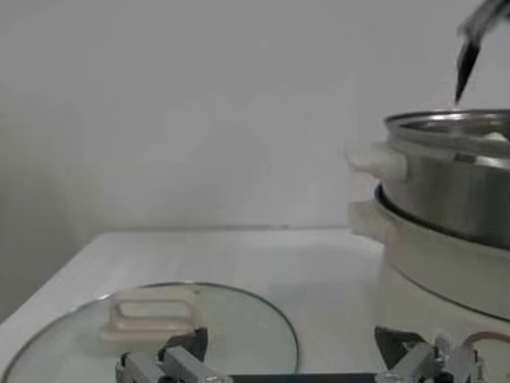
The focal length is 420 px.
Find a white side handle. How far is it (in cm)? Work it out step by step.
Position in the image: (377, 161)
Endpoints: (348, 161), (406, 161)
Span in the image = 406 − 348 = 58 px
True span ≈ 4.8 cm
Depth = focal length × true span ÷ span in the image = 420 × 4.8 ÷ 58 = 34.8 cm
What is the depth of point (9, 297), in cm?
80.5
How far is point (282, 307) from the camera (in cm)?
50.5
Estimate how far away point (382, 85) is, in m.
0.668
